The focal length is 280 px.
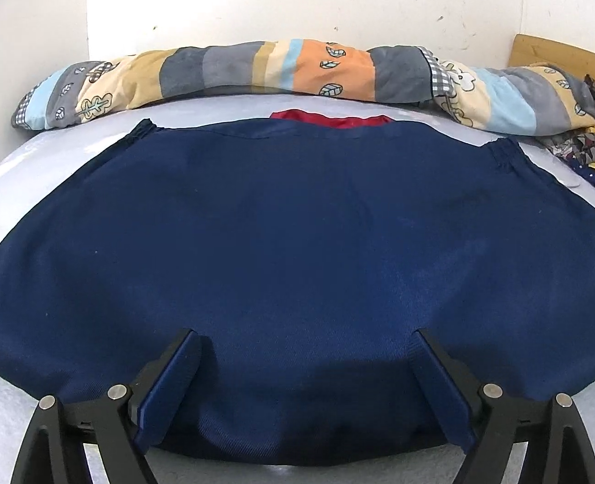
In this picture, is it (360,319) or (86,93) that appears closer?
(360,319)

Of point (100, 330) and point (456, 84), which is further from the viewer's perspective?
point (456, 84)

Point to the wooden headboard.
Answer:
(583, 62)

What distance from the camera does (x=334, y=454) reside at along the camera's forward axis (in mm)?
90

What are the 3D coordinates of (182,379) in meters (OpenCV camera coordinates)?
(-0.044, 0.051, 0.091)

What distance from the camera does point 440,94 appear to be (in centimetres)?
49.2

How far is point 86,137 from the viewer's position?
43.0 cm

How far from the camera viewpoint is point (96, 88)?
52.7 cm

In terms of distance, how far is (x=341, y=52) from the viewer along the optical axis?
547mm

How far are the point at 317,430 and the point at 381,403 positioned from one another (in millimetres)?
29

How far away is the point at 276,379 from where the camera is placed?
107 mm

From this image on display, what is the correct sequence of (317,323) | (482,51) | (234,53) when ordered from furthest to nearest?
(482,51), (234,53), (317,323)

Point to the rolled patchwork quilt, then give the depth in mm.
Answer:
[262, 71], 533 mm

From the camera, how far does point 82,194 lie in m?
0.195

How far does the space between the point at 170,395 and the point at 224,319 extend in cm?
4.9

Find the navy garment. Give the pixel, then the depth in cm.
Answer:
[299, 250], 15.5 cm

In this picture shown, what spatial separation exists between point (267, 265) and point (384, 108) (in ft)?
1.719

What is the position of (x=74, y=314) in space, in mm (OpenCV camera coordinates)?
(-125, 38, 118)

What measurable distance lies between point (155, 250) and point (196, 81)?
1.826ft

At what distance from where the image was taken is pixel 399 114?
513 millimetres
